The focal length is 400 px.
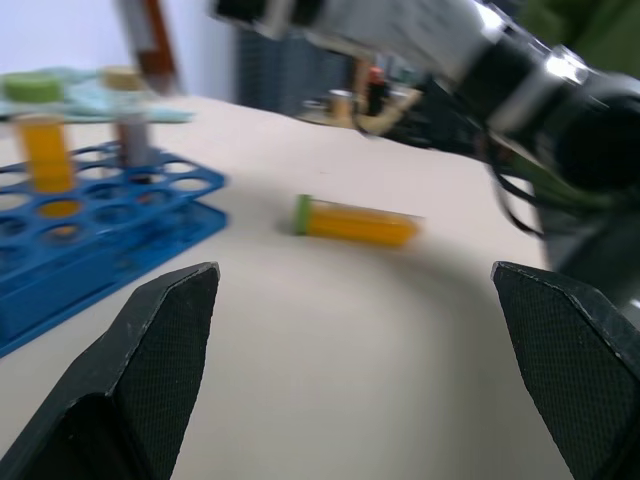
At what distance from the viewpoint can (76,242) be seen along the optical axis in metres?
0.232

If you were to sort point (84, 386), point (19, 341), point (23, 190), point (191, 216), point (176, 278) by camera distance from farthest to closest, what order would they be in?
point (191, 216) → point (23, 190) → point (19, 341) → point (176, 278) → point (84, 386)

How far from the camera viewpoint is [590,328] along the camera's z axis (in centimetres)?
6.5

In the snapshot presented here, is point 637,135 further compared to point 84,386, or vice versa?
point 637,135

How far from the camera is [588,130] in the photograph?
0.731 ft

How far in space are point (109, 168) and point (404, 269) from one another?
0.259 m

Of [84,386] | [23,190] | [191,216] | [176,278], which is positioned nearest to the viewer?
[84,386]

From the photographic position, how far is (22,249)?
8.73 inches

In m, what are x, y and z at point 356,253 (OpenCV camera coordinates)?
(0.031, 0.011, 0.336)

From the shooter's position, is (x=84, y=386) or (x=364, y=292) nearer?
(x=84, y=386)

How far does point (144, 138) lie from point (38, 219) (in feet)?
0.356

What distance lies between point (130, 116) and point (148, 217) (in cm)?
9.7

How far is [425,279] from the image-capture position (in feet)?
1.033

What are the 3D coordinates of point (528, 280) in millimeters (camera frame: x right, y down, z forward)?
(46, 9, 86)

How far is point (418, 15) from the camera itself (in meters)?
0.236

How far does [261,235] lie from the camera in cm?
34.3

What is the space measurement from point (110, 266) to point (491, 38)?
0.278 meters

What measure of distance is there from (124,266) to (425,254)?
0.243 m

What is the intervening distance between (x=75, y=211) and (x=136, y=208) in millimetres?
45

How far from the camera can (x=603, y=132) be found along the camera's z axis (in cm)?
22.0

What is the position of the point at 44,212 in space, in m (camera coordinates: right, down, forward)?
(-0.188, -0.019, 0.264)

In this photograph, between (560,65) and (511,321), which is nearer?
(511,321)

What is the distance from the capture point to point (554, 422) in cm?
7.5
